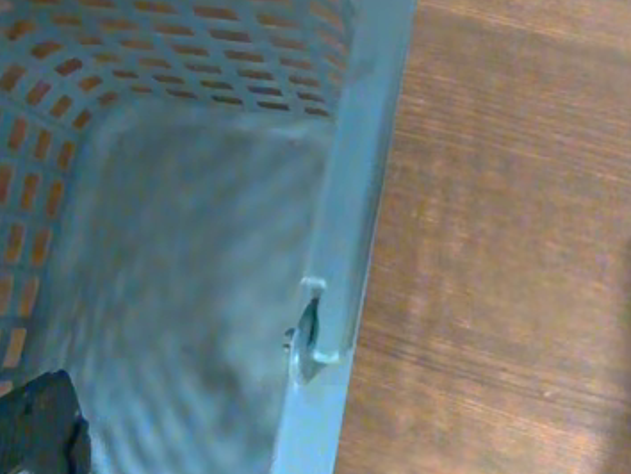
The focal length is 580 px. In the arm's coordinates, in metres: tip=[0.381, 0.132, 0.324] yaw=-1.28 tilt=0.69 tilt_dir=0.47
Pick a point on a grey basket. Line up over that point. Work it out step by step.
Grey basket: pixel (359, 141)
Where the gripper would land: (434, 344)
Offset right in the image ~ -0.008 m
Offset up in the image ~ 0.059 m
Image right, in the arm's axes = (cos(yaw), sin(yaw)) = (cos(-1.28), sin(-1.28)) = (0.287, -0.958)
Image up, in the arm's axes = (-sin(yaw), cos(yaw)) = (0.958, 0.287)
Move = offset right * image right + offset up * image up = -0.008 * (0.287, -0.958) + 0.059 * (0.958, 0.287) = (0.054, 0.025) m
Target = tip + move = (0.381, 0.132) + (0.054, 0.025) = (0.435, 0.157) m
Distance to move = sqrt(0.054**2 + 0.025**2) = 0.060 m
Lined up already (within 0.02 m)? 0.060 >= 0.02, so no
